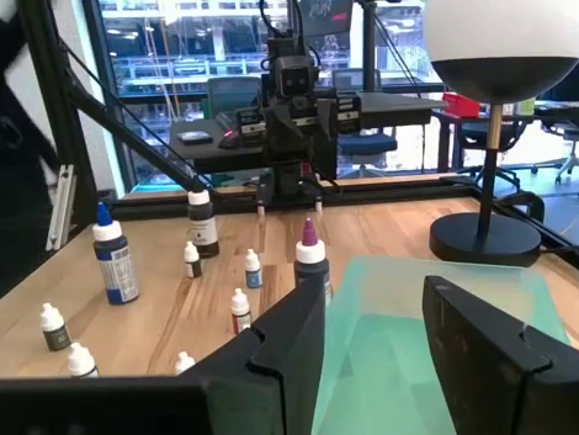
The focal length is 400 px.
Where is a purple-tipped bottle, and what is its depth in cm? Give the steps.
Location: (311, 265)
Edge pixels: (294, 264), (326, 260)
Size in the image = √((326 - 294)² + (264 - 260)²) = 32 px
Actual size ≈ 3.0 cm
Distance from the camera = focal length · actual size / size in the image = 400 · 3.0 / 32 = 37.5 cm
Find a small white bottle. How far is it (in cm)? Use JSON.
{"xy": [83, 369], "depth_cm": 32.6}
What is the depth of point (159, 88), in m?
3.324
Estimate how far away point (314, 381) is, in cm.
8.8
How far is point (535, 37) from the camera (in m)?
0.414
